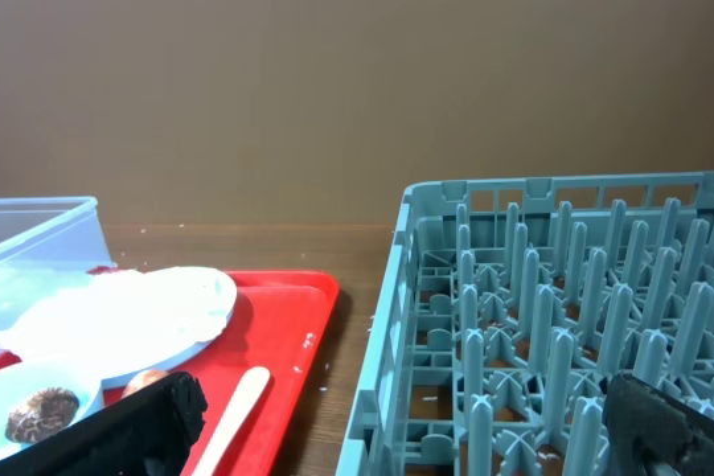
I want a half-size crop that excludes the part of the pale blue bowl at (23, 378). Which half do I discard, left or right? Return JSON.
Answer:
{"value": "left"}
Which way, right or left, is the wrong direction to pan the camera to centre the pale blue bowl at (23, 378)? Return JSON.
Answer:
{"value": "right"}
